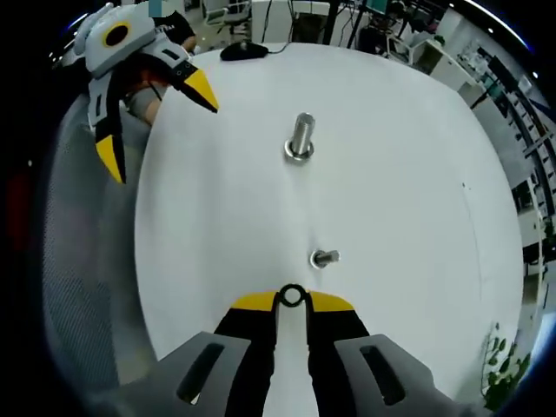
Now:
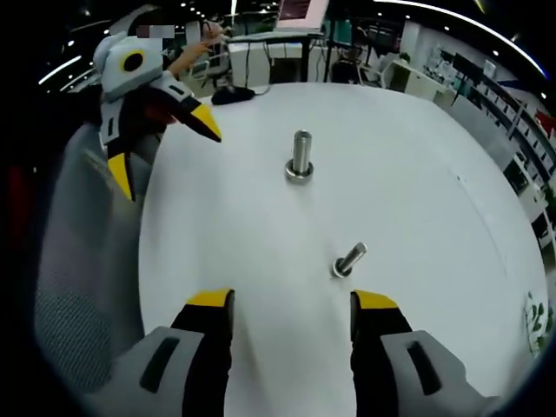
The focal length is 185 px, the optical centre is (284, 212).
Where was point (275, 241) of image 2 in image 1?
[263, 223]
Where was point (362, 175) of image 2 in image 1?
[364, 164]
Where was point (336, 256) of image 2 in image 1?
[317, 247]
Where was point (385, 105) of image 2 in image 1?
[407, 86]
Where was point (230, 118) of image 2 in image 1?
[236, 79]
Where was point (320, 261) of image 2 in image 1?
[302, 248]
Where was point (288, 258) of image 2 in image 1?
[272, 242]
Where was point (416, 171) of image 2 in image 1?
[422, 169]
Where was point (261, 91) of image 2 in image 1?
[276, 49]
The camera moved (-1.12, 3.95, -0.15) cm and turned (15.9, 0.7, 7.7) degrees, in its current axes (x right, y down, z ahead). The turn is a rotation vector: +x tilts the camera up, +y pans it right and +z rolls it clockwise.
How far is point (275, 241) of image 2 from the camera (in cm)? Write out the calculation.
Same point in image 1: (263, 223)
Lens distortion: small
Corrected for the turn = (263, 223) rotated by (-15.9, -0.7, -7.7) degrees = (265, 280)
Disparity in y = 280 − 241 = 39 px
Pixels from centre = 280 − 212 = 68 px
Depth = (focal length × move down − pixels from centre × move ahead) ÷ disparity = (185 × 3.95 − 68 × (-0.15)) ÷ 39 = (730.75 − (-10.2)) ÷ 39 = 740.95 ÷ 39 = 19.0 cm
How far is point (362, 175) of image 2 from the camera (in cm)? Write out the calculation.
Same point in image 1: (364, 164)
Lens distortion: too large to triangulate
Estimated depth ≈ 24.7 cm
